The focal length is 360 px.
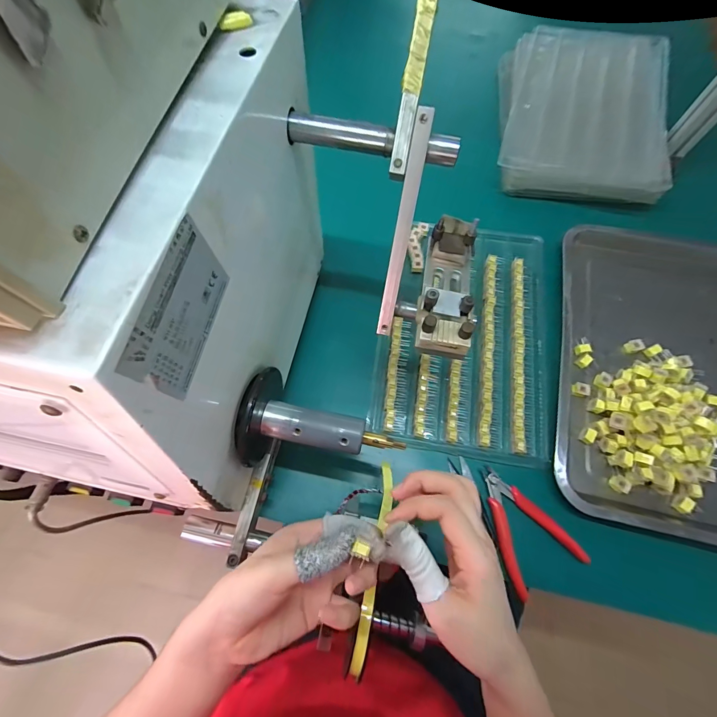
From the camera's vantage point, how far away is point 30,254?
0.422ft

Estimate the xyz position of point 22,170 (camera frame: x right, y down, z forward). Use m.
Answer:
(-0.113, -0.063, 0.120)

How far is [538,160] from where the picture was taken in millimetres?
488

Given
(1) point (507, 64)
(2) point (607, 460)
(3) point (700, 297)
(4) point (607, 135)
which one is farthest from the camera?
(1) point (507, 64)

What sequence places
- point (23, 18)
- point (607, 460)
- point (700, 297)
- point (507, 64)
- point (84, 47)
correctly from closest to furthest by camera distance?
1. point (23, 18)
2. point (84, 47)
3. point (607, 460)
4. point (700, 297)
5. point (507, 64)

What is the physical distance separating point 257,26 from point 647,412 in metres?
0.47

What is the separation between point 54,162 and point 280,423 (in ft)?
0.71

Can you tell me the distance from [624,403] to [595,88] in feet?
1.57

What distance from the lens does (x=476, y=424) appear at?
414mm

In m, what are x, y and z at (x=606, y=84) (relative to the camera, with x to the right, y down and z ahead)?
(0.370, -0.408, 0.531)

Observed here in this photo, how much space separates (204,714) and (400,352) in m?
0.37

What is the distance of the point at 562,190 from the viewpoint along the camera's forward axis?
0.49 m

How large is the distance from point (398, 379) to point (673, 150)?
0.52m

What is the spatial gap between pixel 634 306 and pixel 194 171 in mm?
521

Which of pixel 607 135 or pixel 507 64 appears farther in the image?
pixel 507 64

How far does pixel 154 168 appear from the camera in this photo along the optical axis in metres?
0.18

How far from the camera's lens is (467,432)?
416mm

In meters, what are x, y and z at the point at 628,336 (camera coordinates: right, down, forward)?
(0.342, -0.028, 0.451)

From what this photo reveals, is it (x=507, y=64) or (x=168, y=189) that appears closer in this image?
(x=168, y=189)

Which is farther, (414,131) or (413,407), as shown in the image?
(413,407)

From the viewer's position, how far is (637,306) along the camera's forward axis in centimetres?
45.8

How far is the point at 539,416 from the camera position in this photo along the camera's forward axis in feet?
1.36

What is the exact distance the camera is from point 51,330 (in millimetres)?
140
